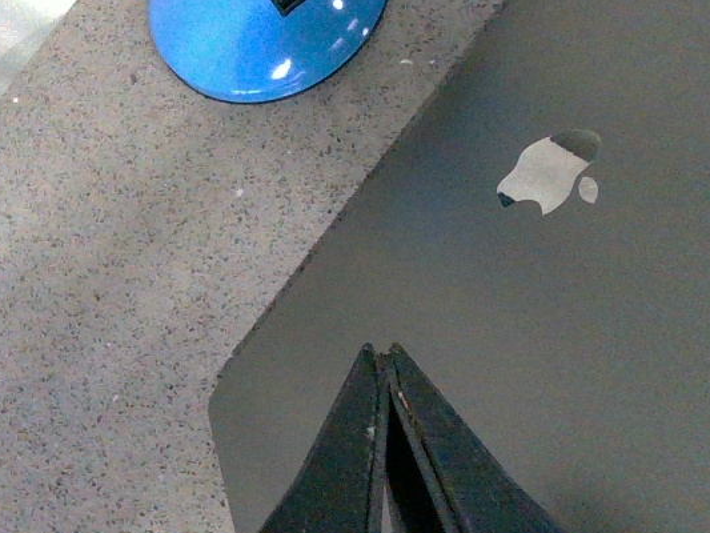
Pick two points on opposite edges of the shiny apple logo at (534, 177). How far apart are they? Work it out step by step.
Physical size ~ 3.9 cm
Endpoints: (497, 187), (589, 164)
Size in pixels = sqrt((589 - 497)**2 + (187 - 164)**2) = 95 px
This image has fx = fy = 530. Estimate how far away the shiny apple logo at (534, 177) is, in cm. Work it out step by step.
Depth = focal length * physical size / size in pixels = 530 * 3.9 / 95 = 21.8 cm
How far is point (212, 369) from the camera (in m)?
0.259
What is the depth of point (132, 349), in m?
0.272
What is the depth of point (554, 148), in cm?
23.5
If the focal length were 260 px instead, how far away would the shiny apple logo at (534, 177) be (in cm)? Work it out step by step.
Depth = focal length * physical size / size in pixels = 260 * 3.9 / 95 = 10.7 cm
